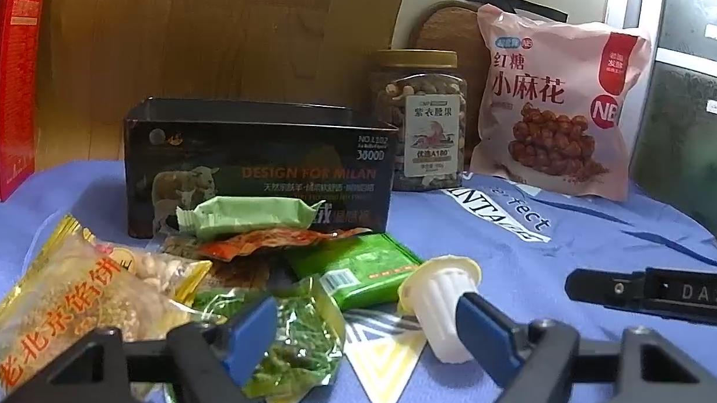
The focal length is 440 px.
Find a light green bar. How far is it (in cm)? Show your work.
Pixel: (244, 216)
Endpoints: (177, 222), (310, 206)
Span in pixels = sqrt((310 - 177)^2 + (222 - 206)^2) = 134 px
Physical span: about 8.3 cm
Depth = focal length * physical span / span in pixels = 440 * 8.3 / 134 = 27.3 cm
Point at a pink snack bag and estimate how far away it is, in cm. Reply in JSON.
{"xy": [560, 102], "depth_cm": 49.1}
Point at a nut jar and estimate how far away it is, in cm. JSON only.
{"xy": [423, 121], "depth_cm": 45.9}
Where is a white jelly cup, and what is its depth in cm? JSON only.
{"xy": [441, 304], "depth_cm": 21.6}
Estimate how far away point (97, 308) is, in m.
0.14
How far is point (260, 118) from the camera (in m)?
0.40
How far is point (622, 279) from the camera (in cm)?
17.5
